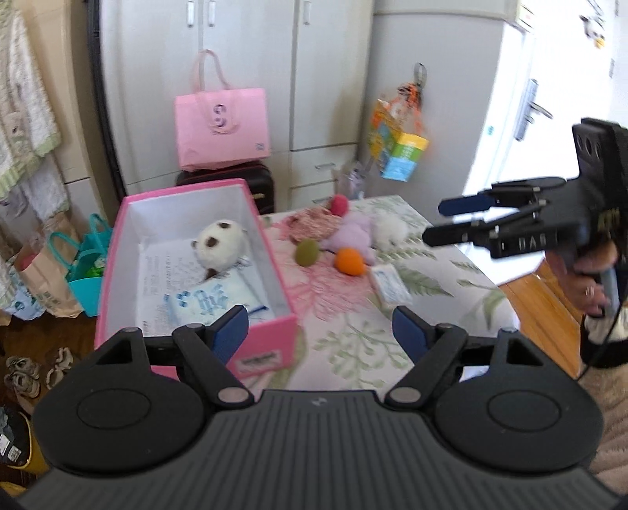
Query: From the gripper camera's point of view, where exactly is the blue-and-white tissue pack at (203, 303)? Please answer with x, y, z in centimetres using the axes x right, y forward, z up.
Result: (-15.0, 36.4, -8.2)
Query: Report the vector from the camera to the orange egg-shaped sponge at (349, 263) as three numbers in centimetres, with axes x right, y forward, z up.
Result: (5.1, 45.5, -3.2)
